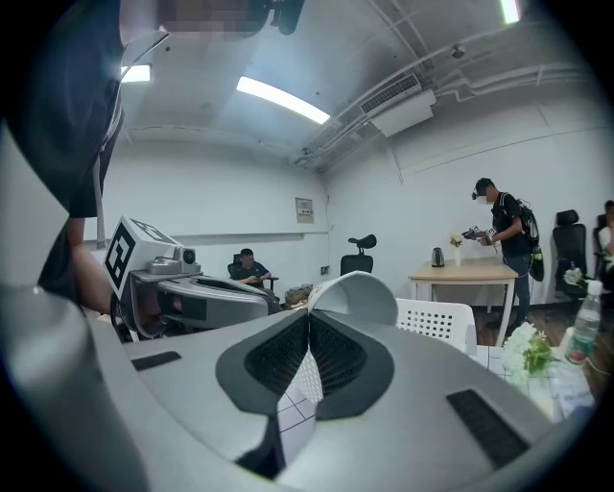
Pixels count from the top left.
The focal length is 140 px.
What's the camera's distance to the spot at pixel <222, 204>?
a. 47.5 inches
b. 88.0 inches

b.

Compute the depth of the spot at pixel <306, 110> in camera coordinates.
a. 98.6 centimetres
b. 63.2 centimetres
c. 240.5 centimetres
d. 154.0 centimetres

d.

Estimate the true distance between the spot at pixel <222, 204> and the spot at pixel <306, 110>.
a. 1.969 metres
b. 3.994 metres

a.

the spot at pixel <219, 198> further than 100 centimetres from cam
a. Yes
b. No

a.

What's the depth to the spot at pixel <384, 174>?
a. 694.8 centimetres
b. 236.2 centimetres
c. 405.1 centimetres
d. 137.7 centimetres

b.

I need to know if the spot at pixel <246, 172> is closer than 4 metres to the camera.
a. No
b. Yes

b.

